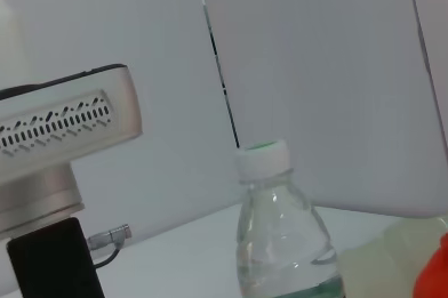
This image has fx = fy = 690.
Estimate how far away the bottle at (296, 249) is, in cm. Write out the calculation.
Actual size ≈ 5.7 cm
Endpoints: (236, 263), (331, 242)
Apparent size = √((331 - 236)² + (263 - 242)²) = 97 px
Depth = focal length × actual size / apparent size = 690 × 5.7 / 97 = 40.5 cm
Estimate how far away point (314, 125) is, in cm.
89.3
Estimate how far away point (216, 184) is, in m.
1.03
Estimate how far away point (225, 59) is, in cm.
102.5
